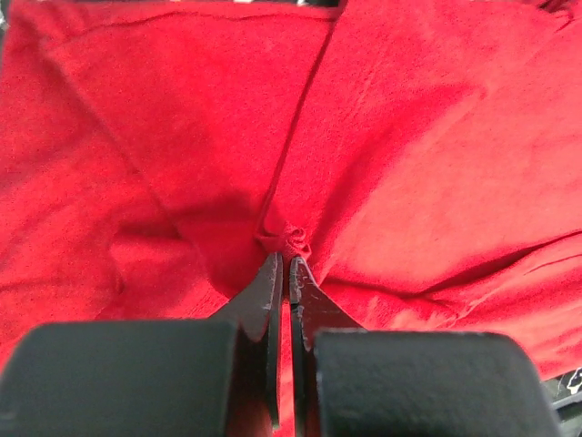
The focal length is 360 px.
Q: In this image, is point <134, 413> over 10 millimetres away from the camera? Answer yes or no.
A: Yes
Q: What's the range from the camera to point <565, 186>? Roughly is fine.
A: 232 millimetres
Q: Depth reading at point <148, 178>? Roughly is fine.
A: 145 millimetres
